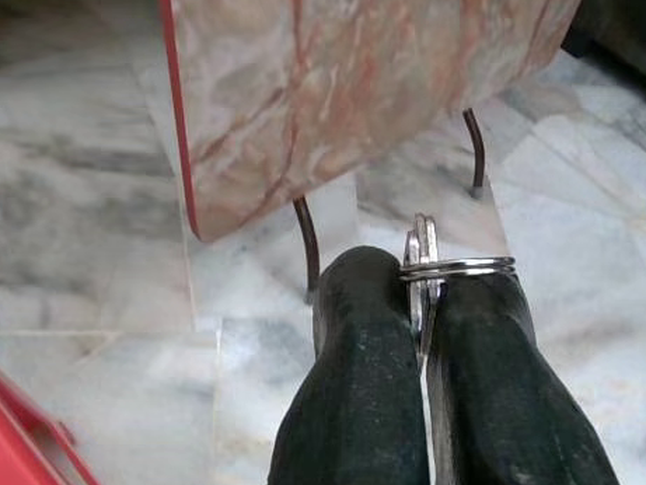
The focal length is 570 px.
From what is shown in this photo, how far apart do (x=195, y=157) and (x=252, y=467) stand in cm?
45.8

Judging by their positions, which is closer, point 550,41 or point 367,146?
point 367,146

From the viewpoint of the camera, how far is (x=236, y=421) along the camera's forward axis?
2.847 feet

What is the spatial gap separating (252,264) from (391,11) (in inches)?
20.22

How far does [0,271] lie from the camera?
97.8 cm

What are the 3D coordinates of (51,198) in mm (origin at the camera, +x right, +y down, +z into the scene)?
(-489, -79, 1081)

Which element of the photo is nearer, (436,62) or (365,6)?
(365,6)

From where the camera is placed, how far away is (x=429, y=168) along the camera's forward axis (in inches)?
50.23

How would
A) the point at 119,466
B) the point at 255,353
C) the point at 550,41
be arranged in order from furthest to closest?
the point at 550,41, the point at 255,353, the point at 119,466

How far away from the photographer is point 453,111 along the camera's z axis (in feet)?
3.285

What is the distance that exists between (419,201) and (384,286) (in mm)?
1143

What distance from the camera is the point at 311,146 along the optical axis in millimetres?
781

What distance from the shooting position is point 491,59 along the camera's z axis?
0.976 m

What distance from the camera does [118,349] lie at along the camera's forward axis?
91.8cm

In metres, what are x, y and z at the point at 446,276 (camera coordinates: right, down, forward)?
(0.020, 0.006, 0.092)

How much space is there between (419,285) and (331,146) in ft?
2.418

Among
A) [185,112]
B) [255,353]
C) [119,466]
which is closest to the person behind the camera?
[185,112]

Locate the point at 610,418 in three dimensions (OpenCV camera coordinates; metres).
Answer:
(0.500, 0.307, 0.941)

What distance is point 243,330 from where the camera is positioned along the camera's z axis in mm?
964

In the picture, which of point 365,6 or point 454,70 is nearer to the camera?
point 365,6

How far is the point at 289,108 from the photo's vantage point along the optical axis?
27.60 inches

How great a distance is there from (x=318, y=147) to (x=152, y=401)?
452 millimetres

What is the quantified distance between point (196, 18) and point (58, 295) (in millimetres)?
605
